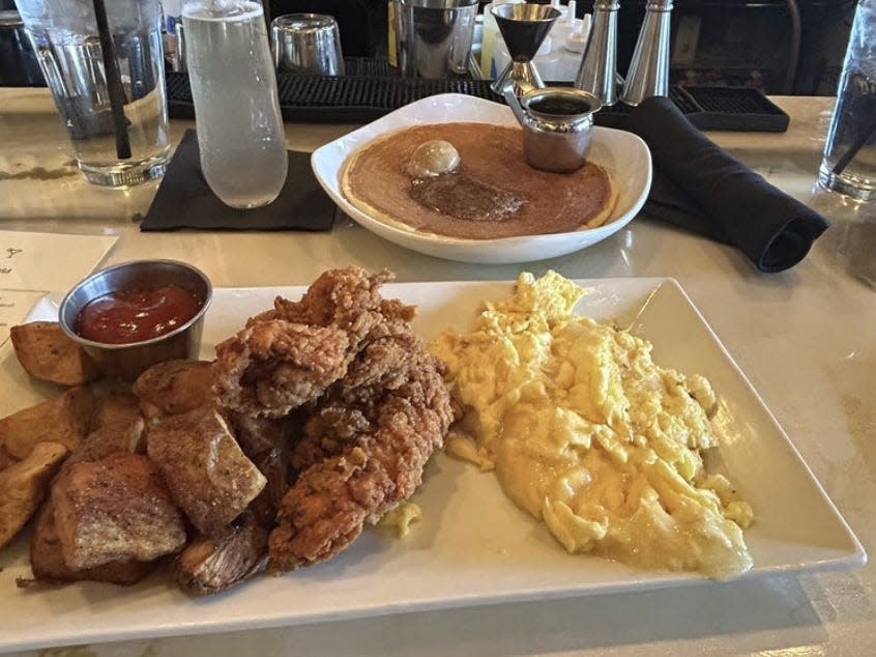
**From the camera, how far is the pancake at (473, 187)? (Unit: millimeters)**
763 millimeters

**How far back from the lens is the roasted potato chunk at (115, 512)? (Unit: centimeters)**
50.1 centimeters

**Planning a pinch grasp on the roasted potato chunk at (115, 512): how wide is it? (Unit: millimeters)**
48 millimeters

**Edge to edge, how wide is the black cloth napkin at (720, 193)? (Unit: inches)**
2.2 inches

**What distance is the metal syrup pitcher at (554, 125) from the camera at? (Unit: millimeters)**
772 millimeters

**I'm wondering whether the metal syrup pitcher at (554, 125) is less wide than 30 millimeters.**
no

